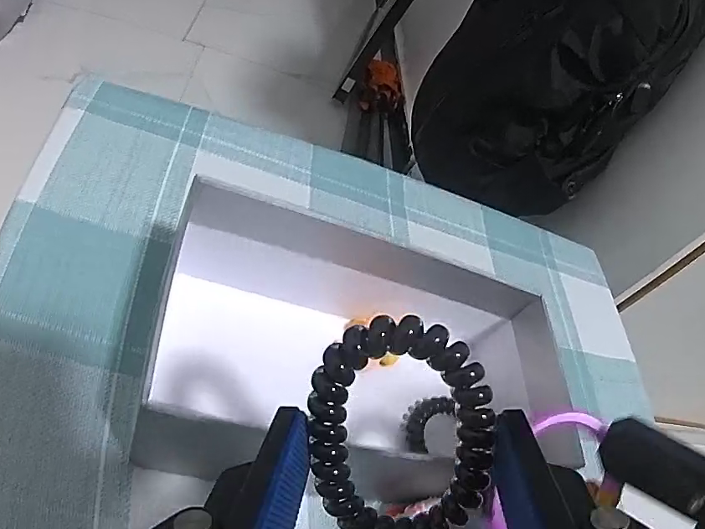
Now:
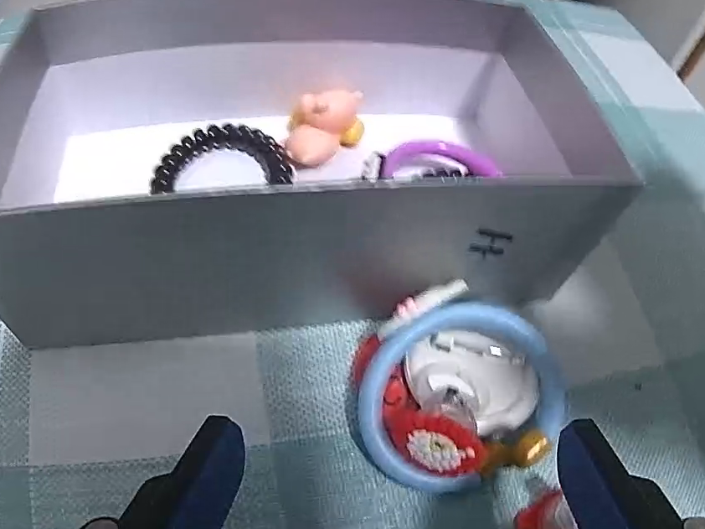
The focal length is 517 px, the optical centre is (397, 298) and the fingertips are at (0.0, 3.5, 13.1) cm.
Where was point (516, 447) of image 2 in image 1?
out of view
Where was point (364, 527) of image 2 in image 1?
out of view
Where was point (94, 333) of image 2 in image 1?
[186, 469]
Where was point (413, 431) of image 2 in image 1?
out of view
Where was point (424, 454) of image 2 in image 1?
out of view
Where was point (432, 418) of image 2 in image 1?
out of view
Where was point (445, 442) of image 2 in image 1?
out of view
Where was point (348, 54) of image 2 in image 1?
[409, 295]
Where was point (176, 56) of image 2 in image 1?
[281, 254]
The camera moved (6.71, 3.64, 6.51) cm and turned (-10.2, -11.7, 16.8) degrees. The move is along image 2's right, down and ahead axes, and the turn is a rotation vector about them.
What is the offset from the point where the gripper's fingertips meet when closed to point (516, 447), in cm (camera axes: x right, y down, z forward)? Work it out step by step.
Same point in image 1: out of view, so can't triangulate
Depth by eye ≈ 13.7 cm
Right of the camera ≈ 3.3 cm
Down from the camera ≈ 4.1 cm
Offset = (right, down, depth) - fingertips = (3.3, 4.1, 13.7) - (0.0, 3.5, 13.1) = (3.3, 0.6, 0.6) cm
If I closed now, would that point be between the fingertips? maybe
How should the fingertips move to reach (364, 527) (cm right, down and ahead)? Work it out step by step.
Same point in image 1: out of view, so can't triangulate
Depth by eye ≈ 12.8 cm
Right of the camera ≈ -0.9 cm
Down from the camera ≈ 6.1 cm
Offset = (right, down, depth) - fingertips = (-0.9, 6.1, 12.8) - (0.0, 3.5, 13.1) = (-0.9, 2.6, -0.3) cm
If I closed now, would that point be between the fingertips? no
